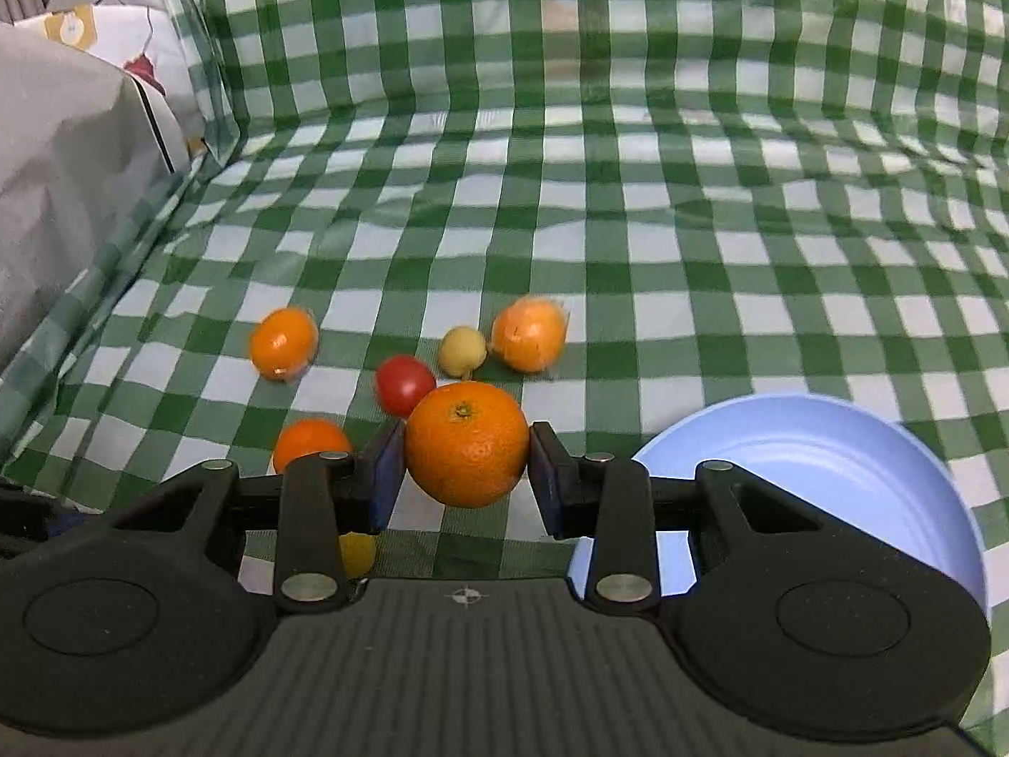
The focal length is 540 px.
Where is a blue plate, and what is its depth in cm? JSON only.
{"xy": [855, 464], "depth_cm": 19.8}
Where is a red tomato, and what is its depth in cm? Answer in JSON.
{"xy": [402, 381], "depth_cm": 26.5}
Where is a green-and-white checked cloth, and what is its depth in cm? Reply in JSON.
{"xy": [720, 90], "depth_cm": 43.9}
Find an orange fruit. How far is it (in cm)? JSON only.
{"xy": [466, 435], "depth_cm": 12.8}
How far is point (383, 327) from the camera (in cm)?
31.5
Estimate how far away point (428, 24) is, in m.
0.45
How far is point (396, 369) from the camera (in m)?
0.27
